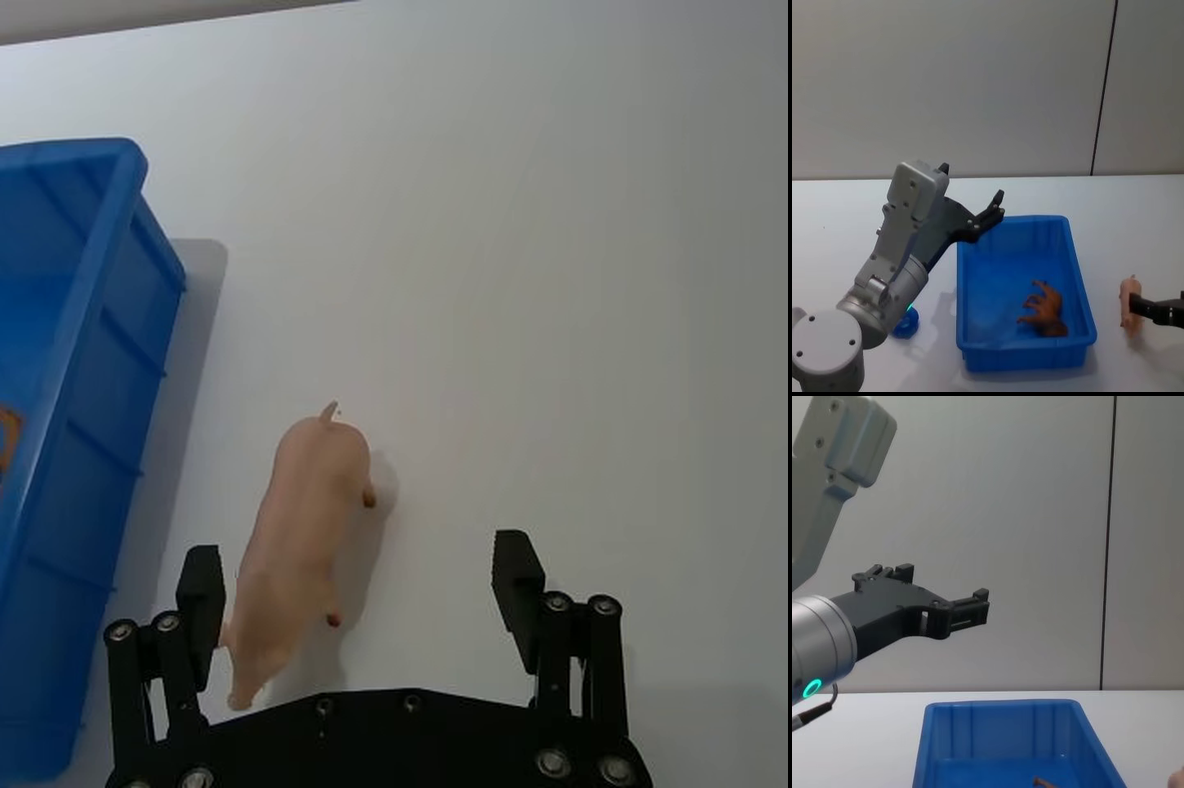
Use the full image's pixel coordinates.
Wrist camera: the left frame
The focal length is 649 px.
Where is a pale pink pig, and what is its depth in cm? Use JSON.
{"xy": [301, 544], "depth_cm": 19.7}
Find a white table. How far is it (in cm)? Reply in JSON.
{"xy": [605, 246], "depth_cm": 28.3}
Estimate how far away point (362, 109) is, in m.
0.355
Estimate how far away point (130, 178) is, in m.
0.253
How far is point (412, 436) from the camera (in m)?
0.258
